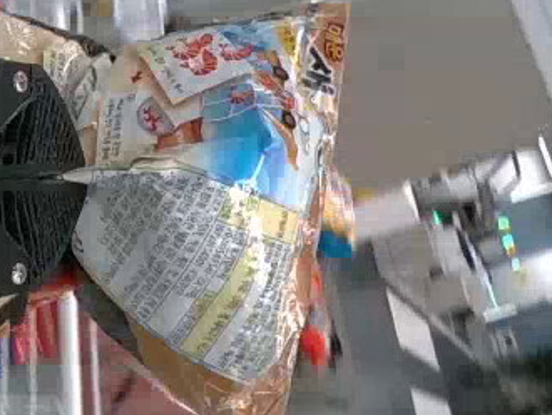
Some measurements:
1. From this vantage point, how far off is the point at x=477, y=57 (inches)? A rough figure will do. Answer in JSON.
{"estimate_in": 68}
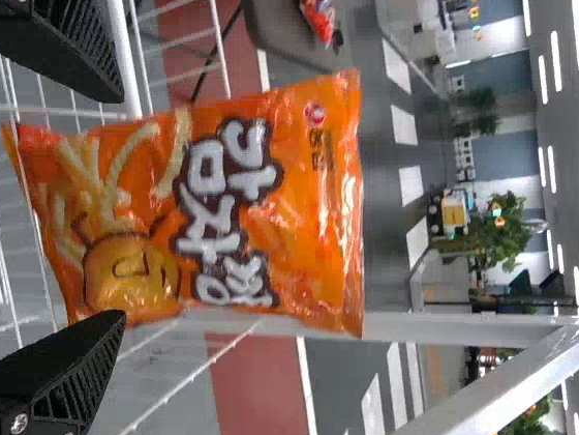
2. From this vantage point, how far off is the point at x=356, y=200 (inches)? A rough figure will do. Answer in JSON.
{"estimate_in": 10}
